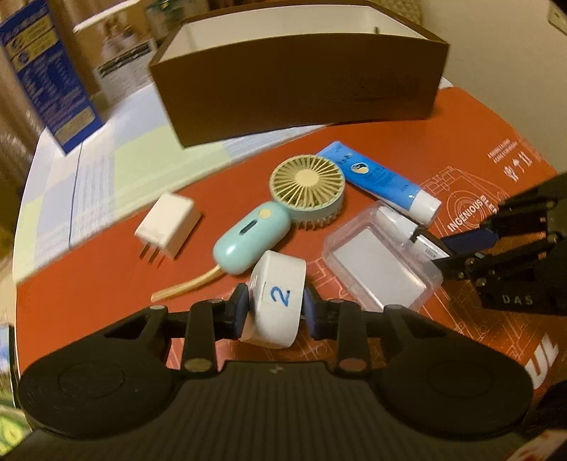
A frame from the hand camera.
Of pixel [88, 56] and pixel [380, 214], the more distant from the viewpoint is pixel [88, 56].
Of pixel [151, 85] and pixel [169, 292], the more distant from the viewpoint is pixel [151, 85].
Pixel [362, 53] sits 22 centimetres from the camera.
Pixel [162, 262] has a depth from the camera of 22 centimetres.
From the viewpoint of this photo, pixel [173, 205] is 23 centimetres away.
